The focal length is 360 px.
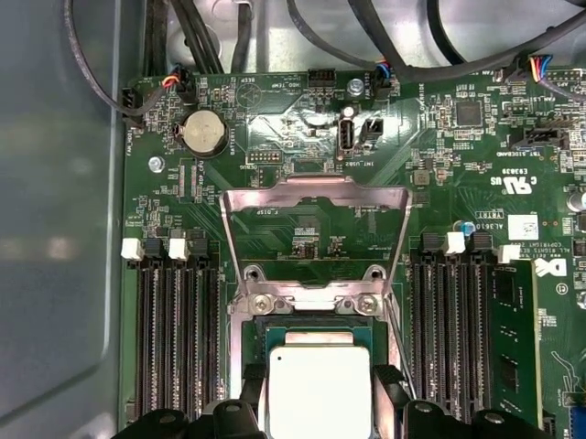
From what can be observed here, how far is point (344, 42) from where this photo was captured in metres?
0.187

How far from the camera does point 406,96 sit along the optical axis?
0.554ft

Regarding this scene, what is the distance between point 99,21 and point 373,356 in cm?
19.0

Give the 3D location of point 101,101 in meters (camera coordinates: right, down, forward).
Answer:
(-0.085, -0.055, 0.159)

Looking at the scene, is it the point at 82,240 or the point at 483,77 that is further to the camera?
the point at 483,77

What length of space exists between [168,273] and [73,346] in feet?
0.150

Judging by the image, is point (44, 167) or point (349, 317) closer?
point (44, 167)

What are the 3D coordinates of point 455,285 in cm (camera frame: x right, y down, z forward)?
(7.1, 2.7, 15.8)

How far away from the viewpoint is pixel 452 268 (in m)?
0.158

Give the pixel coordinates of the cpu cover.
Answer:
(316, 196)

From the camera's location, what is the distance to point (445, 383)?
157 millimetres

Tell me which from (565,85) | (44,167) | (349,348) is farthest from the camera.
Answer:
(565,85)

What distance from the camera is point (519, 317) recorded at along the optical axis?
13.6cm

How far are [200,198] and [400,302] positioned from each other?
10.3cm

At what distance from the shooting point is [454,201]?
0.540 ft

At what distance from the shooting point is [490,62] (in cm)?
16.0

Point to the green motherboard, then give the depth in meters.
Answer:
(439, 155), 0.166 meters

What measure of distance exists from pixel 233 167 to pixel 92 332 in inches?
3.69

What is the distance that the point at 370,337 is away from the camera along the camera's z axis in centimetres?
15.3

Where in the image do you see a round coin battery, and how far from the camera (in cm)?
[203,134], 16.6 cm
